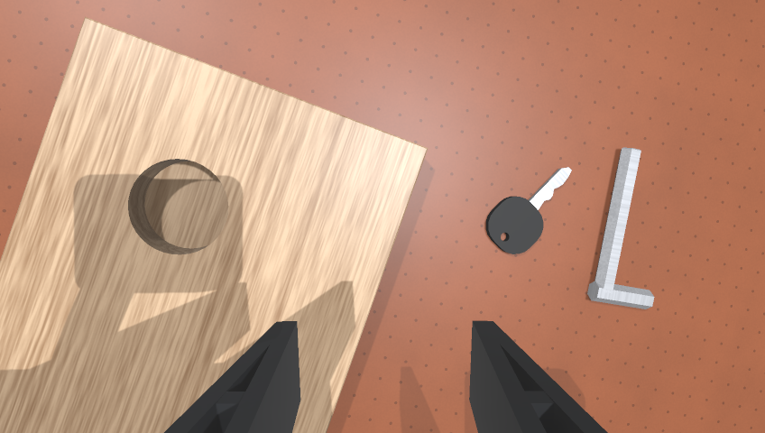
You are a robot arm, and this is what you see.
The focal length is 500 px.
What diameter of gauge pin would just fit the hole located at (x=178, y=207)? About 3.6 cm.
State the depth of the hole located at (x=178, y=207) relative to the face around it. About 1.9 cm.
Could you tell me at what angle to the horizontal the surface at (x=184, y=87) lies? About 0°.
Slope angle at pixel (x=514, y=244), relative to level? About 0°.
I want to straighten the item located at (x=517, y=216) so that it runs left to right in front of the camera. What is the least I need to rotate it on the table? About 45°.
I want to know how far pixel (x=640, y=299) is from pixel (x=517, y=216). About 6.9 cm.
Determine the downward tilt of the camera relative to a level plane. About 81°.
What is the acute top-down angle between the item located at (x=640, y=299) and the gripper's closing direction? About 79°.
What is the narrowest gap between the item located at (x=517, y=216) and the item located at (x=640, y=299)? About 2.1 cm.
